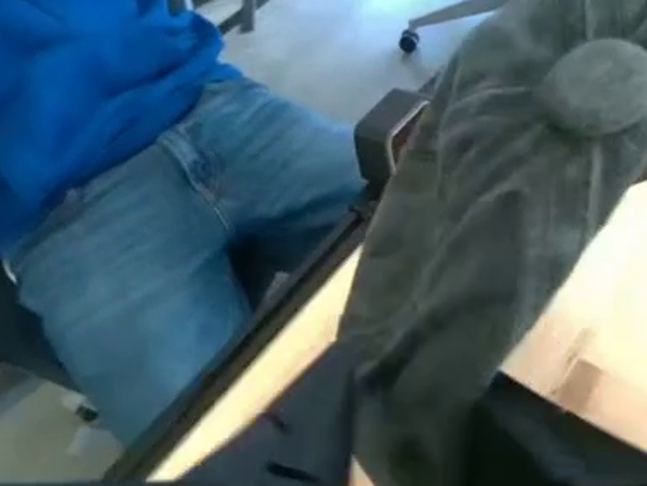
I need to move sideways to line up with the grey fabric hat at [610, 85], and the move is 29 millimetres to the right.
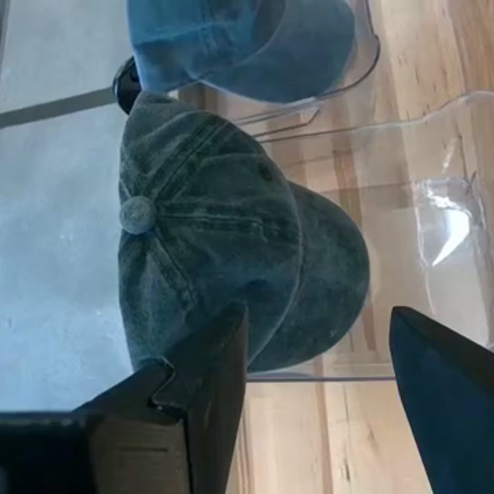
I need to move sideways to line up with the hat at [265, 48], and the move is 30 millimetres to the left.
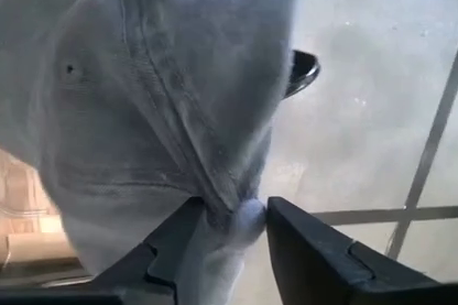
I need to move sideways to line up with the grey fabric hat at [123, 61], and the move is 36 millimetres to the left.
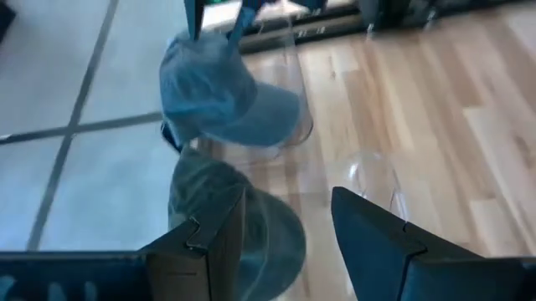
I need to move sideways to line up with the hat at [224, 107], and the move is 74 millimetres to the left.
